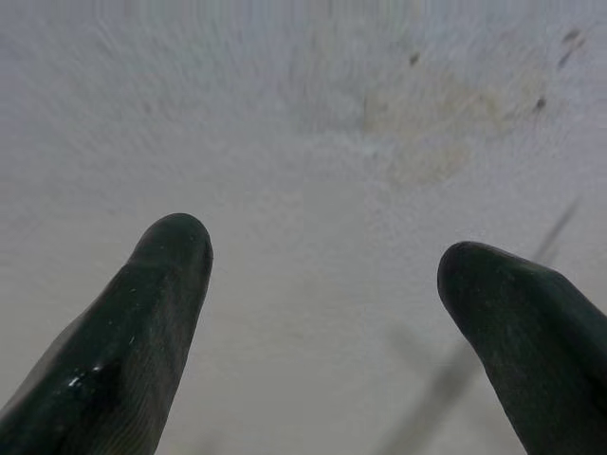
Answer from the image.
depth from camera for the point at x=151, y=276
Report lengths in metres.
0.071 metres
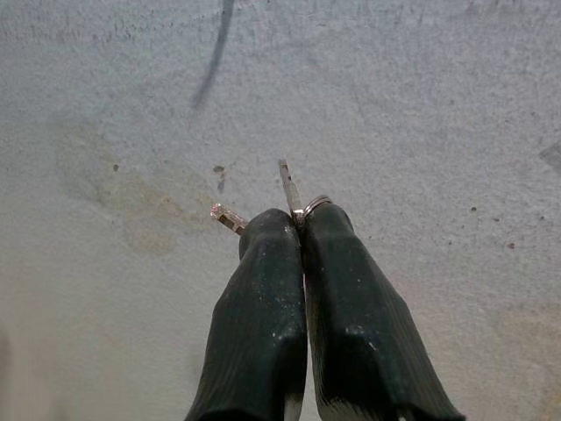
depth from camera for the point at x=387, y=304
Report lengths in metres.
0.062 metres
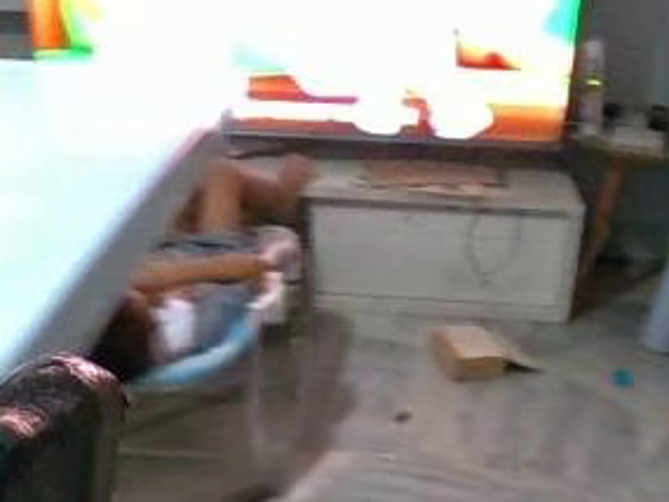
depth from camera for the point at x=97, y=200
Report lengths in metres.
0.613 metres
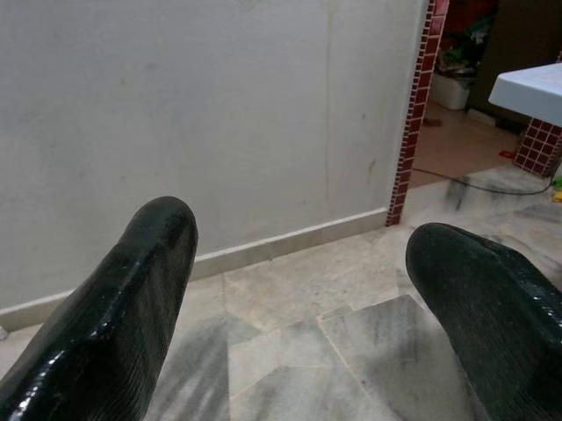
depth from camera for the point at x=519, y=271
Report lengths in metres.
0.070 metres
